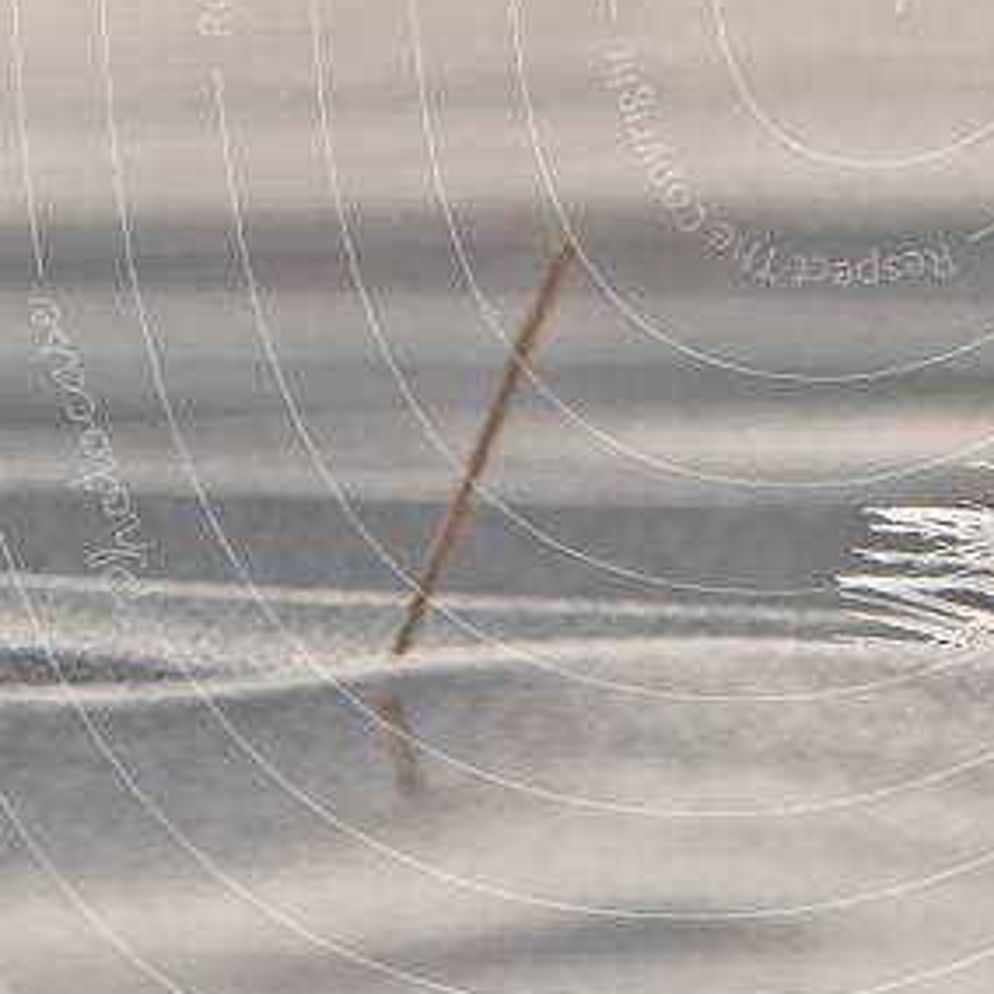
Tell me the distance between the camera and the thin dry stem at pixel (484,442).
around 380 mm
